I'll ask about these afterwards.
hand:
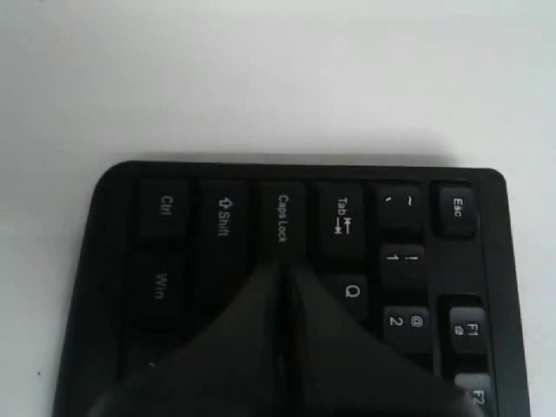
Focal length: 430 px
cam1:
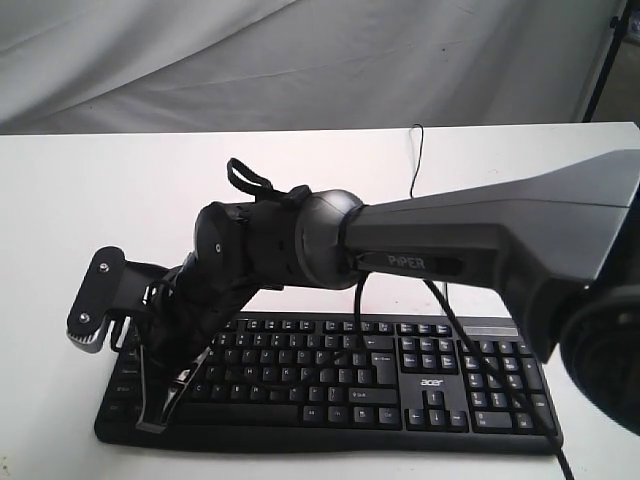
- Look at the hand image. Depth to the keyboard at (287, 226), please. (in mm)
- 138mm
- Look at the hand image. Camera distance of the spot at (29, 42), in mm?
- 169mm
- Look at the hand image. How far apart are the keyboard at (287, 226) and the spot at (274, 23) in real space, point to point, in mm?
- 90mm
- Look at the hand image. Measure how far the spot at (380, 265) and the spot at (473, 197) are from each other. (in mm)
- 40mm
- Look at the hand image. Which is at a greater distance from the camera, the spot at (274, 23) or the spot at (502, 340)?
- the spot at (274, 23)
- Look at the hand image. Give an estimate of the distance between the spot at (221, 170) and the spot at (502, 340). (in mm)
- 105mm
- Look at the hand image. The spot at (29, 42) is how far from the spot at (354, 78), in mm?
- 129mm
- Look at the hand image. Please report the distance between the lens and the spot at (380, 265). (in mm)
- 137mm
